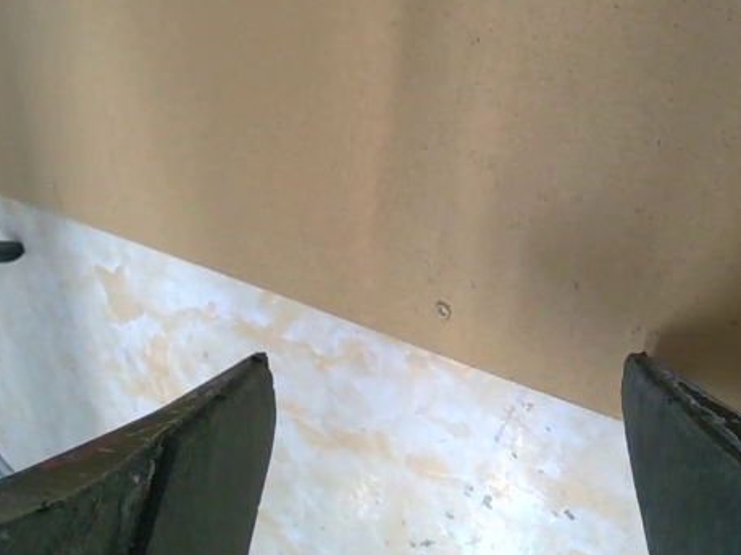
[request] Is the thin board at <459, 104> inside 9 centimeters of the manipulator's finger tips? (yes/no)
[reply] Yes.
